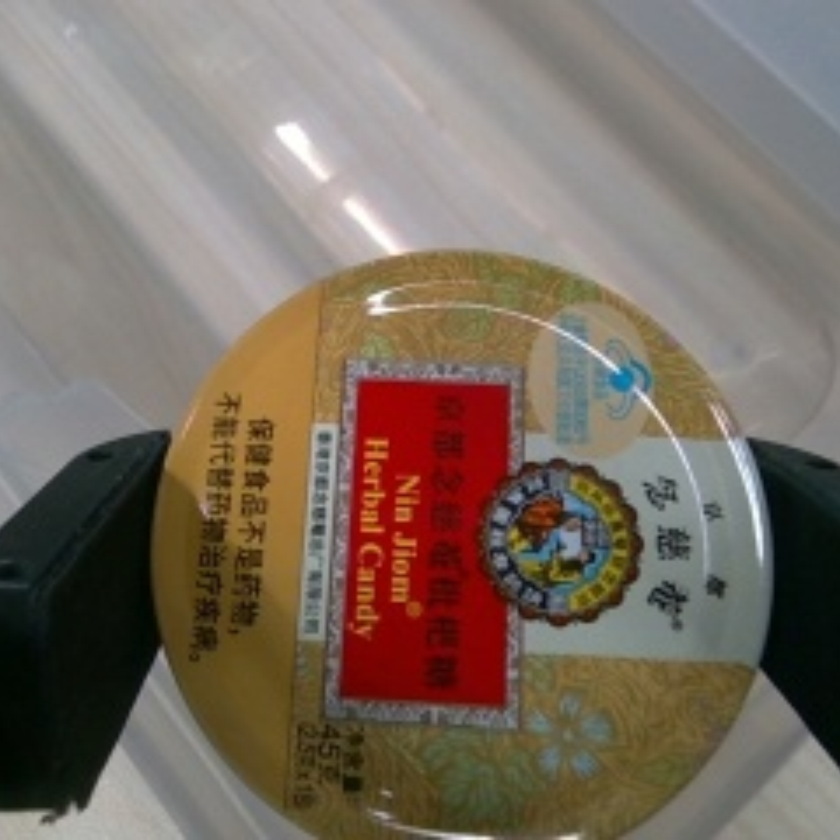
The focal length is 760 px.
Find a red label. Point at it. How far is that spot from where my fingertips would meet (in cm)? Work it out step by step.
Where the fingertips would meet: pixel (429, 463), depth ≈ 11.2 cm
Red label: pixel (425, 656), depth ≈ 7.1 cm
Ahead = object depth − fingertip depth = 7.1 − 11.2 = -4.1 cm
Right of the fingertips ≈ -0.4 cm
Down from the fingertips ≈ 1.5 cm
Distance = √(ahead² + right² + down²) = √((-4.1)² + (-0.4)² + 1.5²) = 4.4 cm
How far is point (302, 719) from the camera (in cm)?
7.0
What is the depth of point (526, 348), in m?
0.078
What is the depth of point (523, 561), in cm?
7.2
